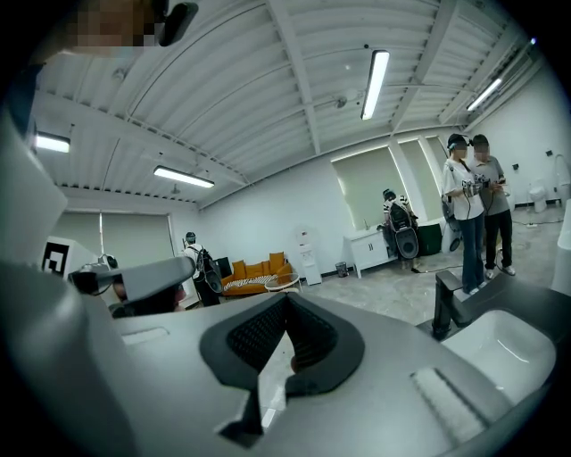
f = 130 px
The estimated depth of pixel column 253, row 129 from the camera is 1.77 m.
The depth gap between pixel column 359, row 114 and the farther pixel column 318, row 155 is 0.87 m.
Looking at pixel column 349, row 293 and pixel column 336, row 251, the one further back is pixel column 336, row 251.
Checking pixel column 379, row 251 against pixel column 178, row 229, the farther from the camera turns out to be pixel column 178, row 229.
